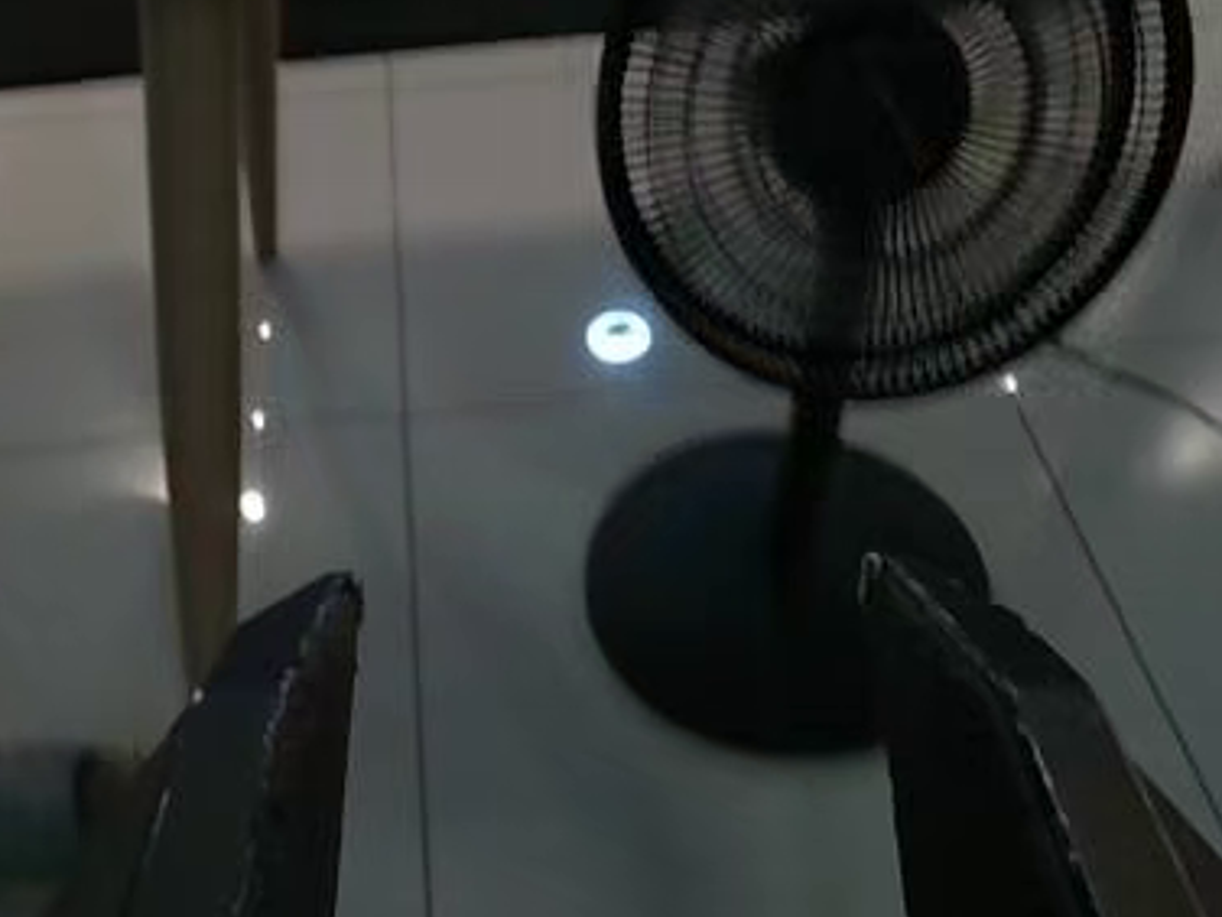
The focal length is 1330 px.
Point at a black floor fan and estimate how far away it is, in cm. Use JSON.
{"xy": [898, 73], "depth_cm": 71.4}
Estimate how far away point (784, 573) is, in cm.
106.1
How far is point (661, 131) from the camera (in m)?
0.729
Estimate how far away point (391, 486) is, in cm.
117.7
